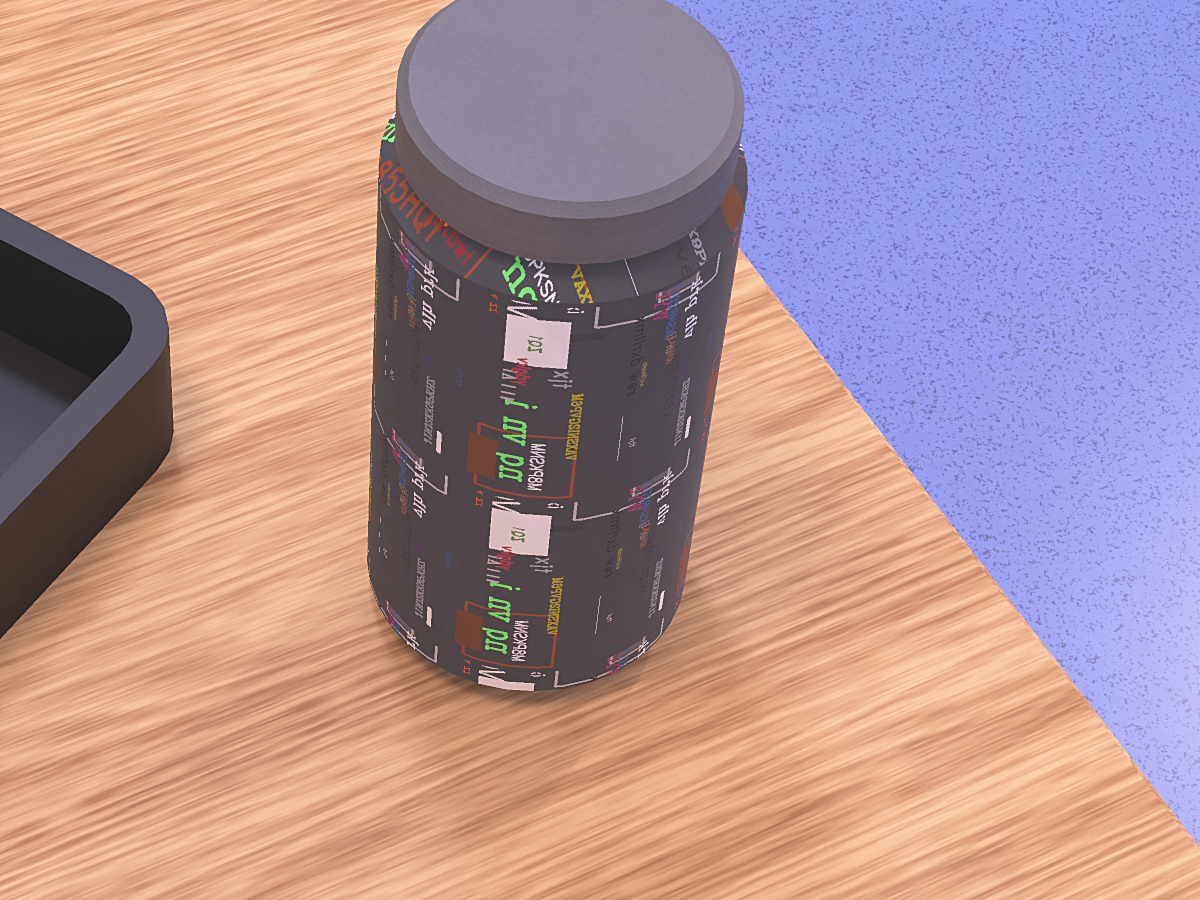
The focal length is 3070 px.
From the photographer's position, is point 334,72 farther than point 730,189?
Yes

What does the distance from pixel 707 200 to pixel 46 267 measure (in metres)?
0.18

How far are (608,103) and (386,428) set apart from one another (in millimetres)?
86

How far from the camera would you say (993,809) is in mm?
607

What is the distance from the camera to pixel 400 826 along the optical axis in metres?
0.59

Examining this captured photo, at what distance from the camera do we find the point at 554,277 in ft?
1.71

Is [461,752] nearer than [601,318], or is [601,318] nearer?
[601,318]

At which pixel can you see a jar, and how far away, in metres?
(548, 330), 0.527 metres

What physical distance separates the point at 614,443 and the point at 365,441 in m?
0.11

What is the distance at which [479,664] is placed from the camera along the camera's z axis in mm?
605

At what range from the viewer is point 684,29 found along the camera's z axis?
0.54 meters

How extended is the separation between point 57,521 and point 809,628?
0.15 meters

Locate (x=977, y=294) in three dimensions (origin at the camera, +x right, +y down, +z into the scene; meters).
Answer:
(0.191, -0.079, 1.553)

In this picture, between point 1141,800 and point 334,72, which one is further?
point 334,72

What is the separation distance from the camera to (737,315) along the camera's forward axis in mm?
687

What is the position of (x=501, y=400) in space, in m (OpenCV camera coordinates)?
(-0.017, -0.009, 0.543)

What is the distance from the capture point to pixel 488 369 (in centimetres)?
53.8

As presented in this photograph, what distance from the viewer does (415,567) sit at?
1.947ft
